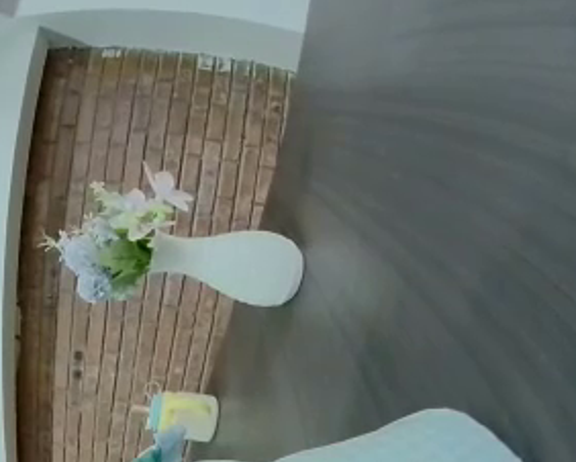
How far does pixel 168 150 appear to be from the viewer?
0.98m

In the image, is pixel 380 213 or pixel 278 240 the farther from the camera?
pixel 278 240

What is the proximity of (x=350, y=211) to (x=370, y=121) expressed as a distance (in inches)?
3.71

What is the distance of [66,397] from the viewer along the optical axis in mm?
754

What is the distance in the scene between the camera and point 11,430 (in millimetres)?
593

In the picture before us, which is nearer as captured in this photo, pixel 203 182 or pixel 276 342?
pixel 276 342

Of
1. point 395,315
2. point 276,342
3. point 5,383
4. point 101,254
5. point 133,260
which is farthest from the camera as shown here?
point 5,383

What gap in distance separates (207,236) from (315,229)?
0.62 m

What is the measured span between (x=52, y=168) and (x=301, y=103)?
2.594ft

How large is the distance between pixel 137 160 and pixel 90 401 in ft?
2.76

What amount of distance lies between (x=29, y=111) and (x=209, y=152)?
579 millimetres

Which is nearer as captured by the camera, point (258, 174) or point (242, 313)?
point (242, 313)

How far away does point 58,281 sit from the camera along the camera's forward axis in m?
0.80

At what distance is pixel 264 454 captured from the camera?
0.36 meters

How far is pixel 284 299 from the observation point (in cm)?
44.2

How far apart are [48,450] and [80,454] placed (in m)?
0.14

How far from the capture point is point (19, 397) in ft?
2.25

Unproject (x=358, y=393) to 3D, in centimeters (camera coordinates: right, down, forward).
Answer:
(7.0, 13.2, 26.0)

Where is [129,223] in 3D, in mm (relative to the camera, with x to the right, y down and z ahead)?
(-168, -17, 322)

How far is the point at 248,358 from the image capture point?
55.3 cm

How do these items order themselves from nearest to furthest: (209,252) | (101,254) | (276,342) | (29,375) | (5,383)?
(101,254) → (209,252) → (276,342) → (5,383) → (29,375)

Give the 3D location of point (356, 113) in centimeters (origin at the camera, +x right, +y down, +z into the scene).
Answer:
(8.0, -13.1, 39.0)

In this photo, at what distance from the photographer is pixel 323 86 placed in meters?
0.49
